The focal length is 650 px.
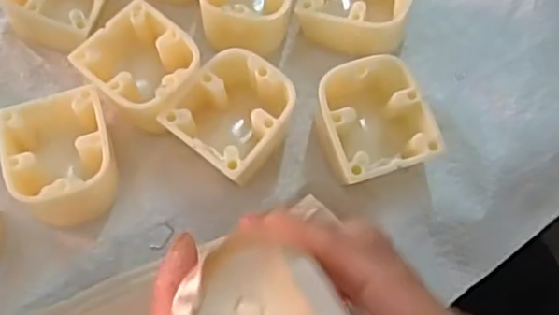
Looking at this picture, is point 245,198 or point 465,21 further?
point 465,21

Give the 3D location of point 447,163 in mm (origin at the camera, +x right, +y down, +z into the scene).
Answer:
(85, 2, 340)

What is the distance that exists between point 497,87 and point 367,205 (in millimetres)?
98

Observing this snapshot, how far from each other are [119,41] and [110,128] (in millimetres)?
46

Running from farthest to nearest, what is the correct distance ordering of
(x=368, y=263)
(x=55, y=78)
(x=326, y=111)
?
1. (x=55, y=78)
2. (x=326, y=111)
3. (x=368, y=263)

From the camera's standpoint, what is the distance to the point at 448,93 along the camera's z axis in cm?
35.2

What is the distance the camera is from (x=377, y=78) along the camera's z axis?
12.58 inches

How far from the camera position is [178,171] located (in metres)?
0.328

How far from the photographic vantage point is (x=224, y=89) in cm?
31.9

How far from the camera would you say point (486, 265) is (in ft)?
1.109

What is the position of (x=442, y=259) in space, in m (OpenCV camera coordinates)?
(0.079, 0.049, 0.328)

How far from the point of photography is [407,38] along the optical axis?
368 mm

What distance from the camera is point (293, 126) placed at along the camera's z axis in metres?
0.344

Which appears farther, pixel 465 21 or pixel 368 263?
pixel 465 21

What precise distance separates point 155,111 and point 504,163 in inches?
6.96

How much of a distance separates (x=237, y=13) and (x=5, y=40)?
0.443 ft

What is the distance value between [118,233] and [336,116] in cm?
11.9

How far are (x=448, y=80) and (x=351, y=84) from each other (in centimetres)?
6.6

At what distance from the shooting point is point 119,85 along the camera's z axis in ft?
1.019

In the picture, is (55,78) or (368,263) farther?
(55,78)

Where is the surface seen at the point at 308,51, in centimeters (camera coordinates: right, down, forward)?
(1.6, -5.9, 35.9)

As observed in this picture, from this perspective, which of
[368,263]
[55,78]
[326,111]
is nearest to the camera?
[368,263]

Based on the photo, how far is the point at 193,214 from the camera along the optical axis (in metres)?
0.319
